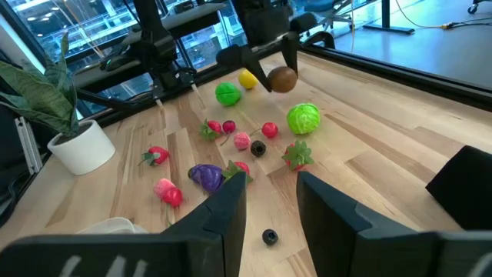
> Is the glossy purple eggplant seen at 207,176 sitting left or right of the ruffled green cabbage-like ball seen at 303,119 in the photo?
left
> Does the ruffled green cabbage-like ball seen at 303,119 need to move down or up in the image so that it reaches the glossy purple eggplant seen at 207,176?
down
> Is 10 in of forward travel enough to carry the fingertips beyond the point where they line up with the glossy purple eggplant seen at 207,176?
yes
